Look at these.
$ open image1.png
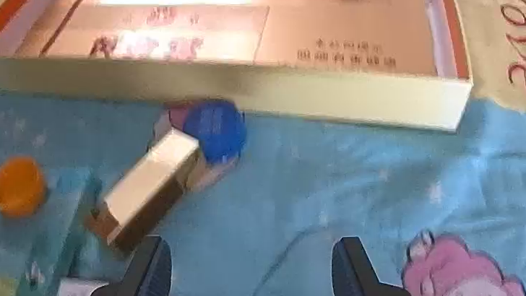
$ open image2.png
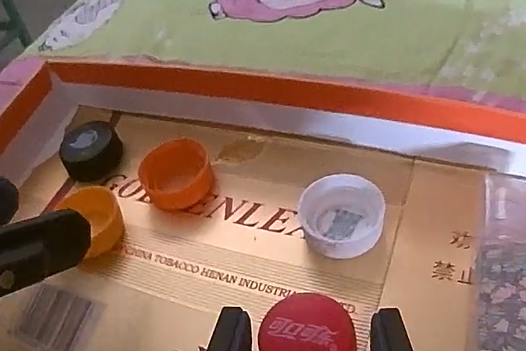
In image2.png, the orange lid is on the left.
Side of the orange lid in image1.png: left.
